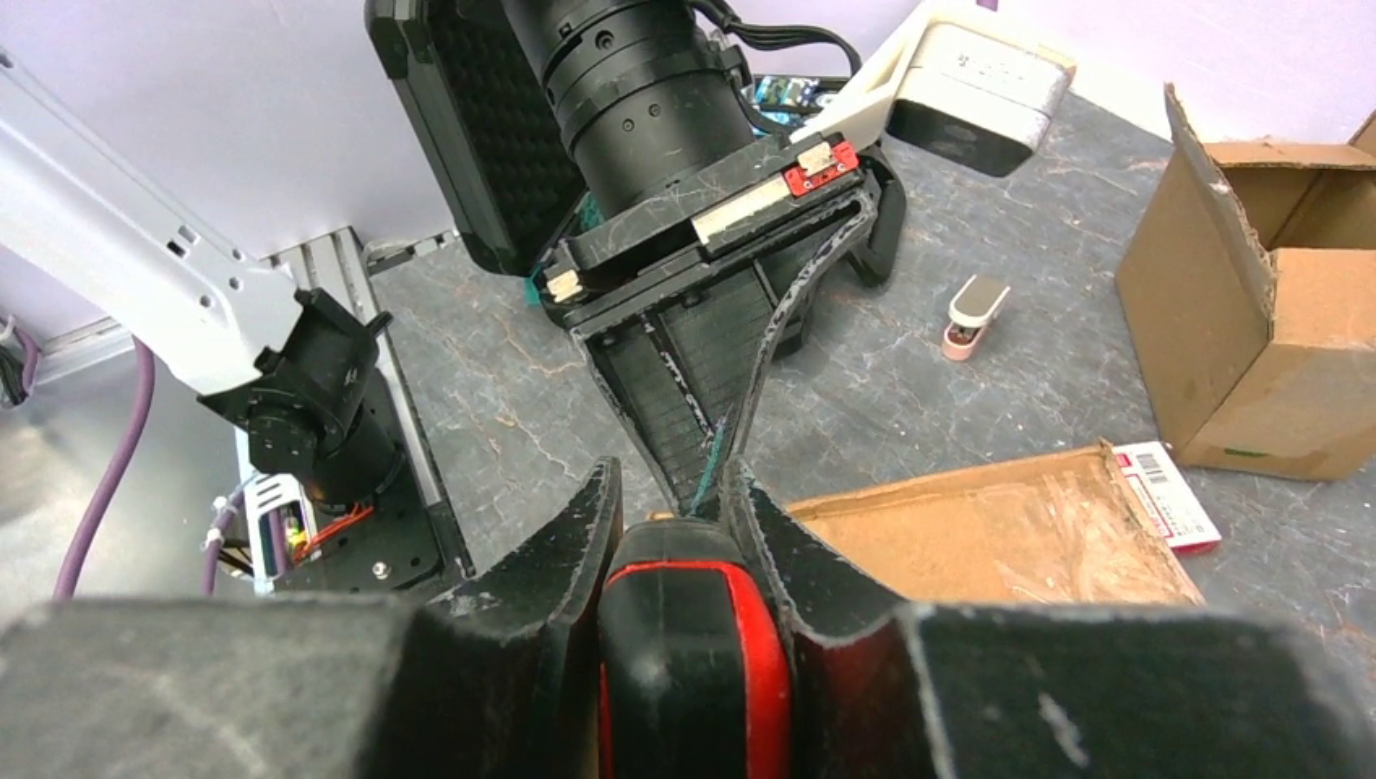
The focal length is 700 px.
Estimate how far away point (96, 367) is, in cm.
60.5
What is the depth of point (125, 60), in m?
0.53
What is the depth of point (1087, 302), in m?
0.53
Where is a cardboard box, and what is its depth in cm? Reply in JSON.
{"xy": [1248, 263], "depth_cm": 34.5}
